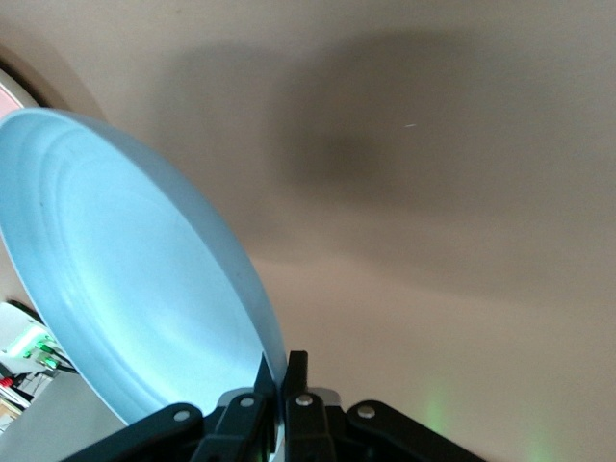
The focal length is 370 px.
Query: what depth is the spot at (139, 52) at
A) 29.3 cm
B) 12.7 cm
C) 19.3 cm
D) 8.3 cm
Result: A)
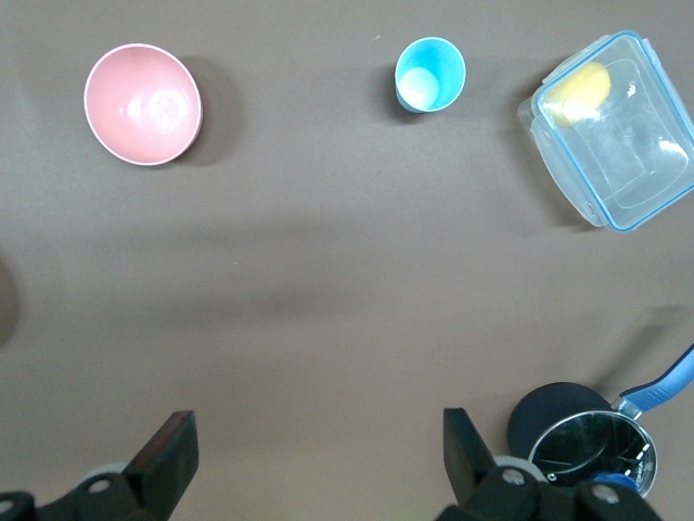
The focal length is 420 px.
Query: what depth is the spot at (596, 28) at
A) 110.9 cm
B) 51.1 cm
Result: B)
